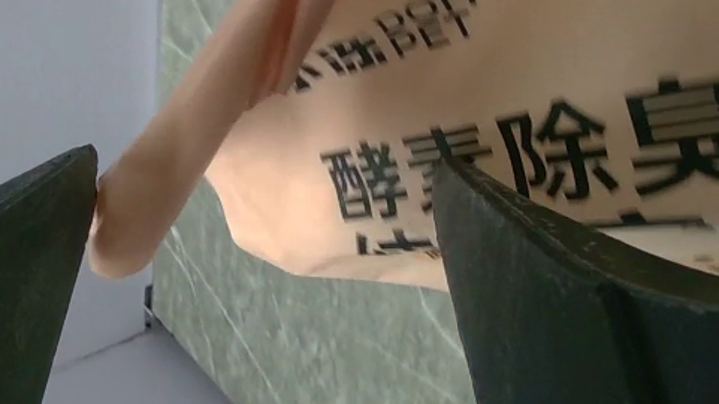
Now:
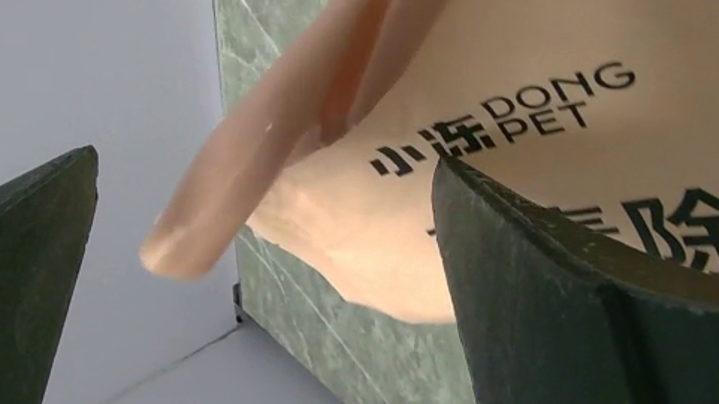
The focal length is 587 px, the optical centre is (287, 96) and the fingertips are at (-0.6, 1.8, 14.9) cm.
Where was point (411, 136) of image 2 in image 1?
[310, 57]
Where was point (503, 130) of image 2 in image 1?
[394, 45]
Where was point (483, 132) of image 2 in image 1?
[375, 46]
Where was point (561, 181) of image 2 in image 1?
[445, 99]
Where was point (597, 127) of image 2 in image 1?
[477, 38]
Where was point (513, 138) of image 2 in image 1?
[403, 52]
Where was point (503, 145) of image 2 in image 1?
[393, 60]
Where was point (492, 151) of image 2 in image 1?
[384, 67]
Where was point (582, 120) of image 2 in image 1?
[465, 30]
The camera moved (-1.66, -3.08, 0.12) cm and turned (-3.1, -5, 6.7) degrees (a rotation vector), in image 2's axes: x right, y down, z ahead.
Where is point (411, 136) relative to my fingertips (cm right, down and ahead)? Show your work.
Match in image 1: (310, 57)
Lens distortion: small
Without the rotation = (310, 57) rotated by (3.1, 5, -6.7) degrees = (355, 19)
Parallax in y = 19 - 136 = -117 px
Pixels from centre = 19 - 96 = -77 px
Depth = (focal length · move down - pixels from centre · move ahead) / parallax = (587 · (-3.08) - (-77) · 0.12) / (-117) = (-1807.96 - (-9.24)) / (-117) = -1798.72 / (-117) = 15.4 cm
Right of the camera = (x - centre x) · depth / focal length = (411 - 287) · 15.4 / 587 = 3.3 cm
Down from the camera = (y - centre y) · depth / focal length = (136 - 96) · 15.4 / 587 = 1.0 cm
Offset = (right, down, depth) - fingertips = (3.3, 1.0, 15.4) - (-0.6, 1.8, 14.9) = (3.9, -0.8, 0.5) cm
Would closing now pinch that exact spot? maybe
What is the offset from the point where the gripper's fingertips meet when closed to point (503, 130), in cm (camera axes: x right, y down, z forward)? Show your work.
Match in image 1: (394, 45)
Lens distortion: small
Without the rotation = (394, 45) rotated by (3.1, 5, -6.7) degrees = (440, -4)
Parallax in y = -4 - 130 = -134 px
Pixels from centre = -4 - 96 = -100 px
Depth = (focal length · move down - pixels from centre · move ahead) / parallax = (587 · (-3.08) - (-100) · 0.12) / (-134) = (-1807.96 - (-12)) / (-134) = -1795.96 / (-134) = 13.4 cm
Right of the camera = (x - centre x) · depth / focal length = (503 - 287) · 13.4 / 587 = 4.9 cm
Down from the camera = (y - centre y) · depth / focal length = (130 - 96) · 13.4 / 587 = 0.8 cm
Offset = (right, down, depth) - fingertips = (4.9, 0.8, 13.4) - (-0.6, 1.8, 14.9) = (5.5, -1.0, -1.5) cm
Would closing now pinch that exact spot? no
